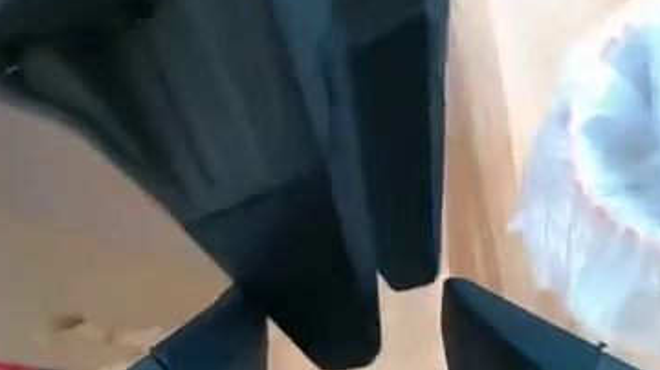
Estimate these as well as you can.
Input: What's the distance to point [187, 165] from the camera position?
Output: 90 millimeters
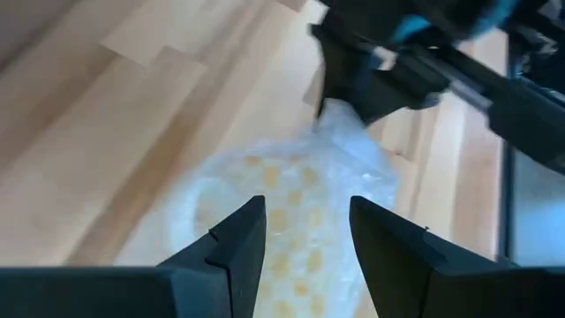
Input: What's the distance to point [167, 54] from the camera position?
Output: 256 millimeters
